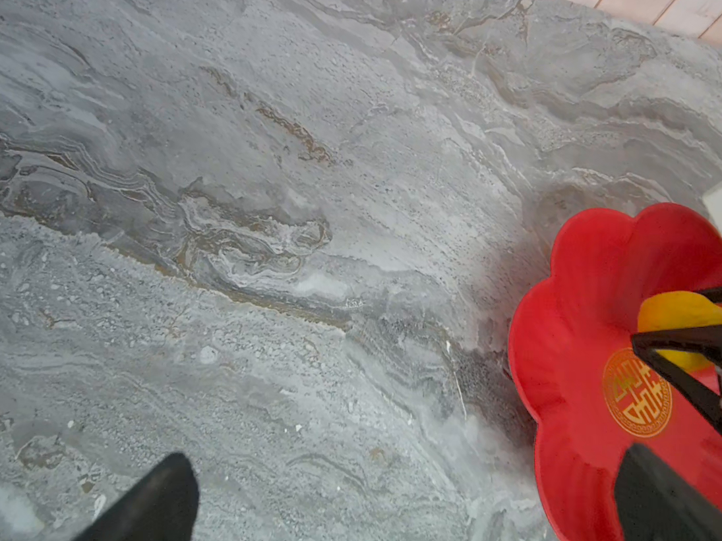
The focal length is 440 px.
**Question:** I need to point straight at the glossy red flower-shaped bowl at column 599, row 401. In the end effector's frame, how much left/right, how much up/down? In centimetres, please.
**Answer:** right 14.7 centimetres, down 17.0 centimetres

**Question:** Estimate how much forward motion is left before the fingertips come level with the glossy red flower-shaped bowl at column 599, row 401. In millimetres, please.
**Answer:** ~173 millimetres

